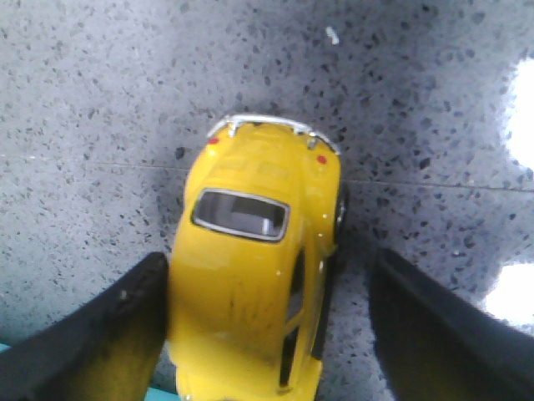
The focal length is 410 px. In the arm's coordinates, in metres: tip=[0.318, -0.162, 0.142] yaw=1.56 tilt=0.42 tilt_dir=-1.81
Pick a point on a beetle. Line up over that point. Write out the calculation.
Beetle: at (251, 276)
Spot straight below the gripper: (266, 301)
Gap right in the image ≈ 0.002 m
Gap up in the image ≈ 0.016 m
Image right, in the arm's axes = (cos(yaw), sin(yaw)) = (cos(1.56), sin(1.56)) = (0.011, 1.000)
Image up, in the arm's axes = (-sin(yaw), cos(yaw)) = (-1.000, 0.011)
Move = gap right * image right + gap up * image up = 0.002 * (0.011, 1.000) + 0.016 * (-1.000, 0.011) = (-0.016, 0.002) m
Target = tip + move = (0.318, -0.162) + (-0.016, 0.002) = (0.302, -0.160) m
Length of the move = sqrt((-0.016)^2 + 0.002^2) = 0.016 m
Lined up before moving (within 0.02 m)? 0.016 < 0.02, so yes
